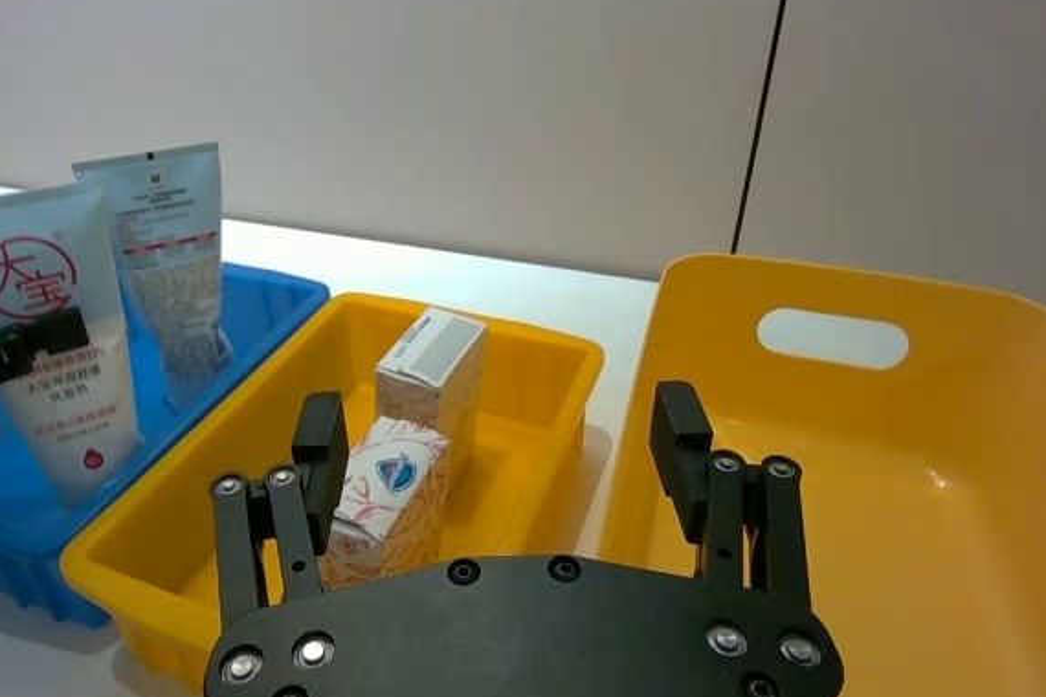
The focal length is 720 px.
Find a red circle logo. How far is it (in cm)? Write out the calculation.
Pixel: (24, 272)
Edges: (26, 237), (26, 318)
Size in the image = 318 - 237 = 81 px
True size: about 3.5 cm
Distance from the camera = focal length * true size / size in the image = 720 * 3.5 / 81 = 31.1 cm
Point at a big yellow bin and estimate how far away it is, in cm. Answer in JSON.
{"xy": [144, 558], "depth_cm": 33.1}
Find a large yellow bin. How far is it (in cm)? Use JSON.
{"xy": [927, 455], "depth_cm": 42.8}
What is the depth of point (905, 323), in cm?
39.9
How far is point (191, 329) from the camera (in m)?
0.412
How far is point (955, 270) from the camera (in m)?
0.536
